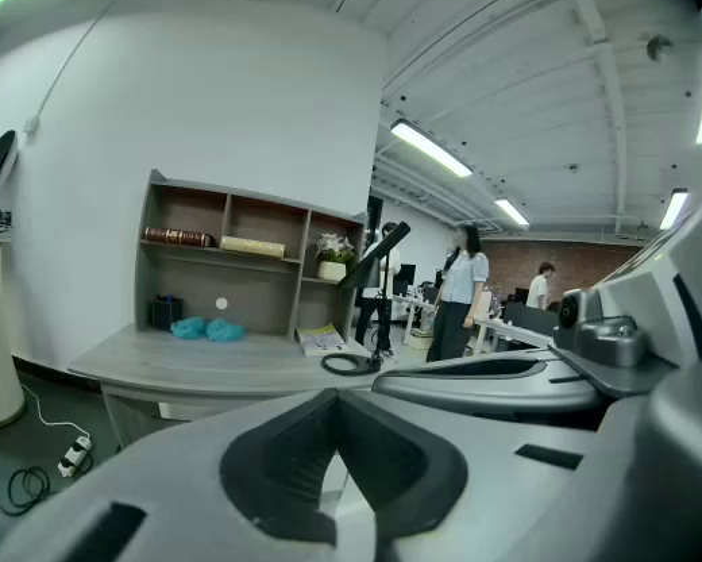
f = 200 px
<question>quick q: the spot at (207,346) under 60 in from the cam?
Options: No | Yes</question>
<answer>Yes</answer>
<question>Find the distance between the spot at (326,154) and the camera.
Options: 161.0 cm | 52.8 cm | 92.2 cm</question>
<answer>92.2 cm</answer>
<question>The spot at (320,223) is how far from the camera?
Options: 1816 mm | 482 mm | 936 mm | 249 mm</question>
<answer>936 mm</answer>
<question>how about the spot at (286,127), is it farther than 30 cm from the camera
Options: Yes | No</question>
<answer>Yes</answer>
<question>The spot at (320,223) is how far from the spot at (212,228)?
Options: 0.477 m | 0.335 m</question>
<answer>0.477 m</answer>
